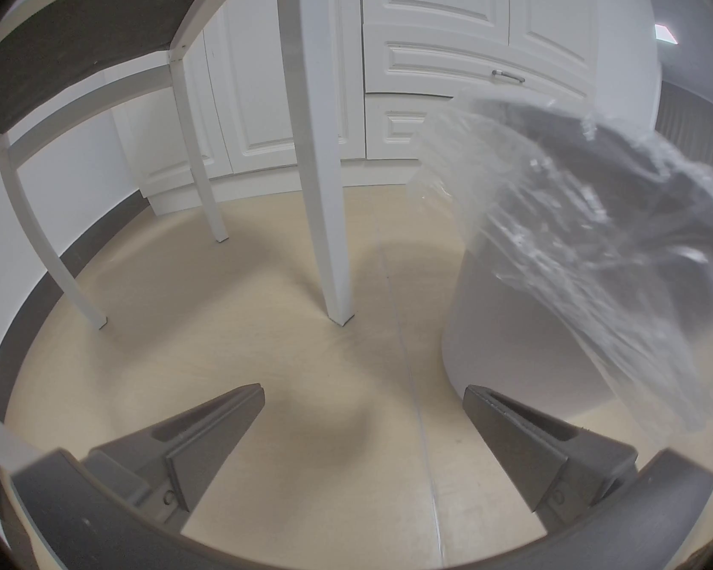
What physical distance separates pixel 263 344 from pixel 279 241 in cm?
24.6

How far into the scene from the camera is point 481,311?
0.466 ft

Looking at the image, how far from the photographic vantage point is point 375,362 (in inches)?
9.52

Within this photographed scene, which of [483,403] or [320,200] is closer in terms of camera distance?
[483,403]

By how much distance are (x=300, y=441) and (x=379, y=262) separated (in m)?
0.28

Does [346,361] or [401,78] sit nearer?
[346,361]

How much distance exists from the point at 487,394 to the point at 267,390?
0.729 feet

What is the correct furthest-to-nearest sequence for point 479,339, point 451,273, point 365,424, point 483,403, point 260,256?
point 260,256 > point 451,273 > point 365,424 > point 479,339 > point 483,403

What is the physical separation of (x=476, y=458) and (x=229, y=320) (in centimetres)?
34.6

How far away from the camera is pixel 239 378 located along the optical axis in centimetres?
23.2

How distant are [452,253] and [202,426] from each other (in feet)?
1.35

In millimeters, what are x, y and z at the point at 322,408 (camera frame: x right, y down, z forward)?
(-35, 127, 207)

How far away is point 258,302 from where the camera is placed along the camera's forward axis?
31.7 centimetres

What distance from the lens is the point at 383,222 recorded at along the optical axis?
18.66 inches

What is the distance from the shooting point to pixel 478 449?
0.16m

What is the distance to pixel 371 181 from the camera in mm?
643

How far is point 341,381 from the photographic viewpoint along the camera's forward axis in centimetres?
22.8

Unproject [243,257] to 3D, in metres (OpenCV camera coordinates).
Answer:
(-0.224, -0.054, 0.406)

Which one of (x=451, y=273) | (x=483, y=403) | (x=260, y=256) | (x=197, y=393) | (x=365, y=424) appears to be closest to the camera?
(x=483, y=403)

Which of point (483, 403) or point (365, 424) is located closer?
point (483, 403)

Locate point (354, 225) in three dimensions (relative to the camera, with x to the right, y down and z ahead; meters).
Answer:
(-0.004, -0.128, 0.467)

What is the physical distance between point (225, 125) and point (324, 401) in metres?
0.70

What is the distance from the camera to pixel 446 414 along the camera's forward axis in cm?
19.4
